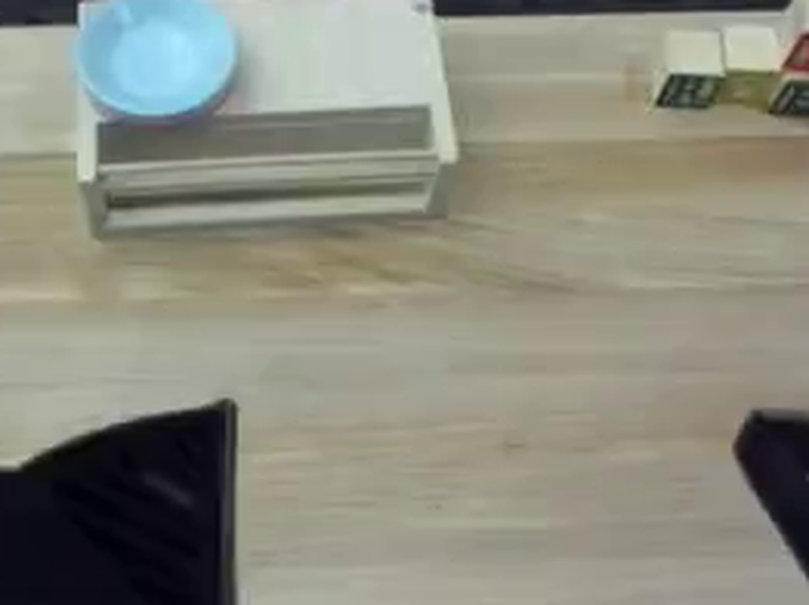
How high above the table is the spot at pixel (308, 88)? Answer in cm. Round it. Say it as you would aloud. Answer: Five centimetres
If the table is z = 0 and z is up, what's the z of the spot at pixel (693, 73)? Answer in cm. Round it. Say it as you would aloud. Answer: Three centimetres
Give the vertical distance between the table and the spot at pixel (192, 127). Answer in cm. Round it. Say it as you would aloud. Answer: Five centimetres
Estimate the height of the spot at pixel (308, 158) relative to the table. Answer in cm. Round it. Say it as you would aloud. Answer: Five centimetres
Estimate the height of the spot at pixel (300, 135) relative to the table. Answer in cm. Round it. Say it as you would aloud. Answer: Four centimetres
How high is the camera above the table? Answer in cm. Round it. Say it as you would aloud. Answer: Fifty-one centimetres
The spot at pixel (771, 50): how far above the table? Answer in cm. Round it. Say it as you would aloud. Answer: Three centimetres
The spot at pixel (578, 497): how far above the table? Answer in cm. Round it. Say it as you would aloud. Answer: Zero centimetres
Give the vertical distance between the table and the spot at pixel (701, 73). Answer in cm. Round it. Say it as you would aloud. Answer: Three centimetres
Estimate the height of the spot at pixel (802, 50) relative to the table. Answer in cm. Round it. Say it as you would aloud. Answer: Five centimetres
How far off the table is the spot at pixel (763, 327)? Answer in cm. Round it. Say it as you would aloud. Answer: Zero centimetres
